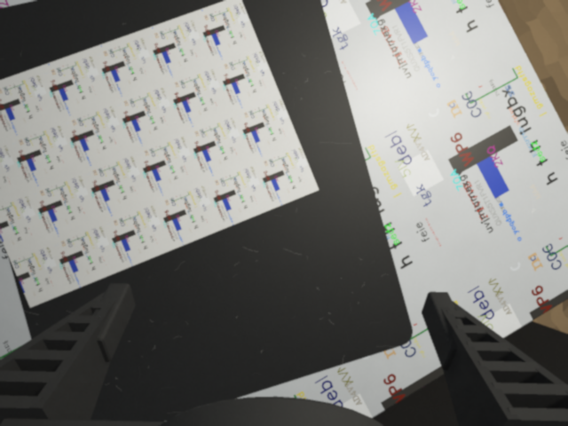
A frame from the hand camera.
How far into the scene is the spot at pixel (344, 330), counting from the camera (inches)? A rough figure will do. about 15 inches
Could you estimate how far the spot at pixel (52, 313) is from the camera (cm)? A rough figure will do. about 36 centimetres
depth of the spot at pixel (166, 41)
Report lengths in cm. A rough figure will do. about 37 centimetres
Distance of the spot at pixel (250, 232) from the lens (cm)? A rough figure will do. about 37 centimetres
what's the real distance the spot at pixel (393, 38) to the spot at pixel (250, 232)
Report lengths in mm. about 248 millimetres
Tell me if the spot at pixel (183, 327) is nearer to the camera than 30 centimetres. no
